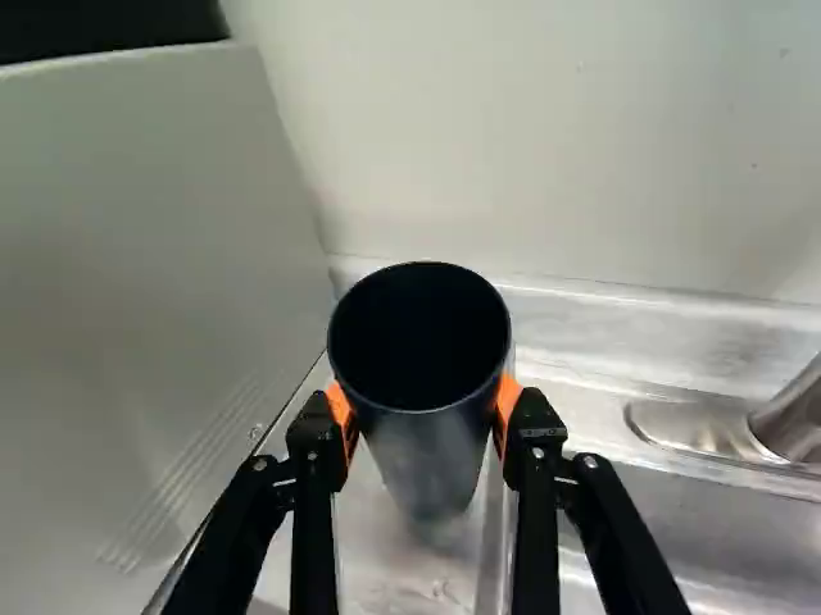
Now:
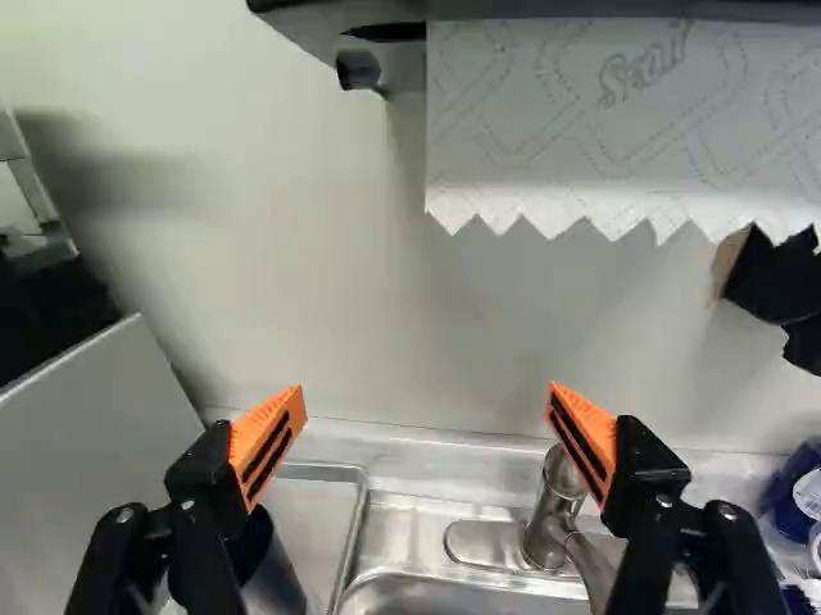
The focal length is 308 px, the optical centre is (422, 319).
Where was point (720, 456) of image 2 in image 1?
out of view
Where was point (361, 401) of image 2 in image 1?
[516, 238]
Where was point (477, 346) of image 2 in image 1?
[754, 120]
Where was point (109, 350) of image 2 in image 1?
[220, 73]
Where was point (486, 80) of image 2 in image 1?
out of view
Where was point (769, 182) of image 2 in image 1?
out of view
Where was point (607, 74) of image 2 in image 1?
out of view
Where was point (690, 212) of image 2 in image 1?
out of view
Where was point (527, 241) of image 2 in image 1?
out of view
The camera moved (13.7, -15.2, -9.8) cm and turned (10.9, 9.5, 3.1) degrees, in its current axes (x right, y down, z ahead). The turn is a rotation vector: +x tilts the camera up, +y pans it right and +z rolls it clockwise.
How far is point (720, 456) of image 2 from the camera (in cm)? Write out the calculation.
Same point in image 1: out of view, so can't triangulate
Estimated depth ≈ 42.6 cm
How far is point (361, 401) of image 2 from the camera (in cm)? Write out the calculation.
Same point in image 1: (516, 238)
Lens distortion: small
With the camera's turn undone = (516, 238) rotated by (-10.9, -9.5, -3.1) degrees = (458, 297)
Disparity in y = 297 − 401 = -104 px
Pixels from centre = 297 − 319 = -22 px
Depth = (focal length × move down − pixels from centre × move ahead) ÷ disparity = (308 × (-15.2) − (-22) × (-9.8)) ÷ (-104) = (-4681.6 − 215.6) ÷ (-104) = -4897.2 ÷ (-104) = 47.1 cm
